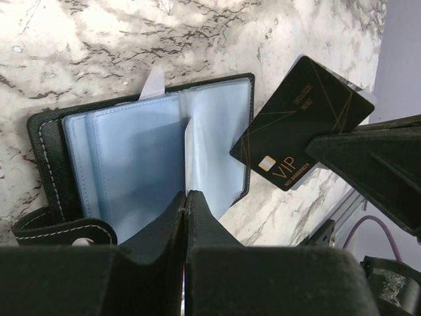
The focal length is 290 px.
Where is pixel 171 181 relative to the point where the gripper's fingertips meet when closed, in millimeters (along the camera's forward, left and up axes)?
(20, 11, 7)

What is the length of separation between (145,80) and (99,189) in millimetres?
63

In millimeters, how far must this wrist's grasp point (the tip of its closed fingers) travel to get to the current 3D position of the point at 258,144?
81

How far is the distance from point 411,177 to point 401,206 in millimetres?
19

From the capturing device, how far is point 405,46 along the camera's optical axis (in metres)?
0.514

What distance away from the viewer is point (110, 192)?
136 millimetres

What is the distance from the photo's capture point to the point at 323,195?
1.415 feet

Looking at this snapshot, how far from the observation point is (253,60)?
225mm

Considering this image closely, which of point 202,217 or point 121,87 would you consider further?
point 121,87

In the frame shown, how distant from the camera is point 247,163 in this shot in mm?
218

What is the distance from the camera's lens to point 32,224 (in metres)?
0.117

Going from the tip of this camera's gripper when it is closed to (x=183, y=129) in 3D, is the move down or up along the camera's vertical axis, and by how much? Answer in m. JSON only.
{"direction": "up", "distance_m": 0.037}

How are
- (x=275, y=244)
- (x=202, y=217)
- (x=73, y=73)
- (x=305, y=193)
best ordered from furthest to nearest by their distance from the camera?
(x=305, y=193), (x=275, y=244), (x=73, y=73), (x=202, y=217)

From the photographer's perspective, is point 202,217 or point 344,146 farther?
point 344,146

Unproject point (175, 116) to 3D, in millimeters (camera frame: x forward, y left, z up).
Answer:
(162, 20, 23)

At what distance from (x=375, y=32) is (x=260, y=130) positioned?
39.9 centimetres

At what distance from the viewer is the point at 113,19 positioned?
0.133 metres

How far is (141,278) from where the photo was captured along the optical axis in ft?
0.147

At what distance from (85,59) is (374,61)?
0.509 m

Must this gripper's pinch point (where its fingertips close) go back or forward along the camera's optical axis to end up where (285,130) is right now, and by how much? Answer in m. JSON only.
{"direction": "forward", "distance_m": 0.048}

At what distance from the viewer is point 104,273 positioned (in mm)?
32

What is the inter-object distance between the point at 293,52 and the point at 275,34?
3.9cm

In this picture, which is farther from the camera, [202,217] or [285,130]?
[285,130]

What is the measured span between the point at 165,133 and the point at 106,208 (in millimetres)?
50

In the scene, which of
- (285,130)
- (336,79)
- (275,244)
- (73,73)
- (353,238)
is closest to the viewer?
(73,73)

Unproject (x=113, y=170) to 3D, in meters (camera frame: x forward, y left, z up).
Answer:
(0.134, 0.046, -0.006)

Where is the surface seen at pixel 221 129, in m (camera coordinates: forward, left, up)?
(0.199, -0.007, 0.020)
